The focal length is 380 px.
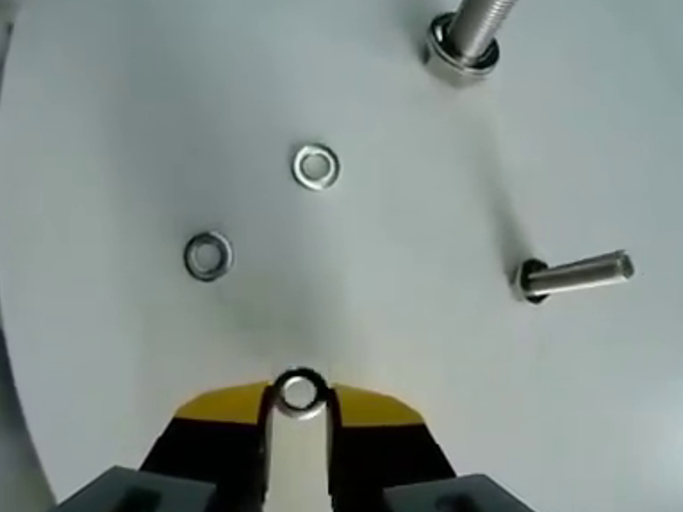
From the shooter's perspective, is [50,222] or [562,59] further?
[562,59]

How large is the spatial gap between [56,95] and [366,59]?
0.509 feet

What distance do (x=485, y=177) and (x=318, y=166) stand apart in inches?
2.81

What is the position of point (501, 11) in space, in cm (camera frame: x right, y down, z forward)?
(6.6, -9.0, 11.4)

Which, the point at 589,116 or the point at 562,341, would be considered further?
the point at 589,116

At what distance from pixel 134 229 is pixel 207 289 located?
39mm

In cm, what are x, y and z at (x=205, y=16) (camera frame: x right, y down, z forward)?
(-6.3, -11.8, 15.1)

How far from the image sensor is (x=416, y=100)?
153 mm

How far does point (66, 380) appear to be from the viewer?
120 millimetres

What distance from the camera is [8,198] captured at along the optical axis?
0.127 meters

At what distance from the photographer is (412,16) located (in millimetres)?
162

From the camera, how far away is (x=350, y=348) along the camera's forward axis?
13.5cm

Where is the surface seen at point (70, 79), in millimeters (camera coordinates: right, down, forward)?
(-134, -88, 139)

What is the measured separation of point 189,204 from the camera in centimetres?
13.6

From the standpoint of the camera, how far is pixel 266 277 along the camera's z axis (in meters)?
0.135

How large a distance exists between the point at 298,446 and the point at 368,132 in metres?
0.125

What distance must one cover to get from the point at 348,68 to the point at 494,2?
0.233 feet

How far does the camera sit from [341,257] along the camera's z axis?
13.9 cm

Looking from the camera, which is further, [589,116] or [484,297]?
[589,116]

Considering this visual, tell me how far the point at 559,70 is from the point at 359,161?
13.6 centimetres

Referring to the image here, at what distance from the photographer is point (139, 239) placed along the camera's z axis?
132 millimetres
